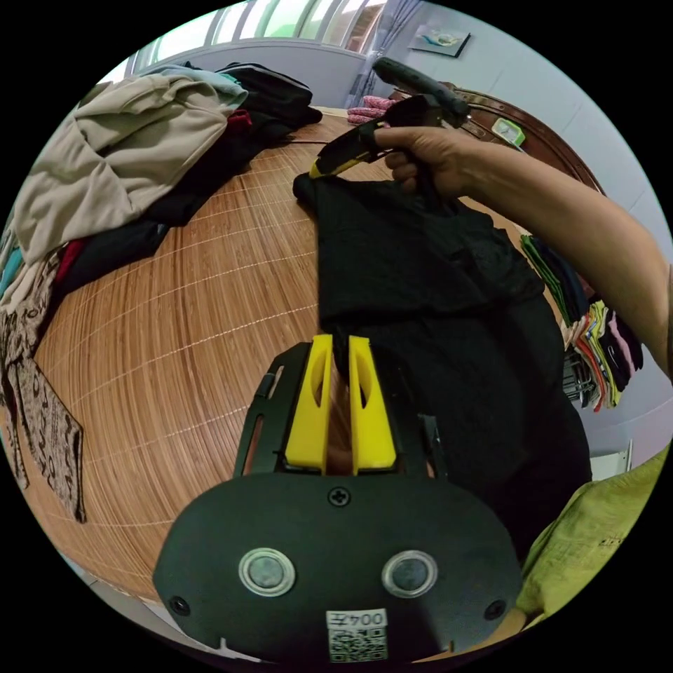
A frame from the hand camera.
**Question:** Say how far the surface at column 235, row 178 is from the surface at column 257, row 356.
**Answer:** 36.1 centimetres

**Question:** distance camera the surface at column 271, row 212
**Answer:** 24.8 centimetres

**Question:** Is it the case that the surface at column 371, row 487 is closer to the camera than the surface at column 235, row 178? (yes/no)
**Answer:** yes

**Question:** Give me the range from the camera to the surface at column 334, row 307.
**Answer:** 19.3 centimetres

**Question:** How far off is the surface at column 172, row 341 from whoever took this picture?
**Answer:** 15.4 centimetres

**Question:** What's the difference between how far the surface at column 204, row 246 is and how far the surface at column 257, row 356 is from the camera?
**Answer:** 2.9 centimetres

**Question:** Estimate, in the real 3D scene, the distance from the surface at column 334, row 307 to the surface at column 371, row 487.
**Answer:** 16.5 centimetres

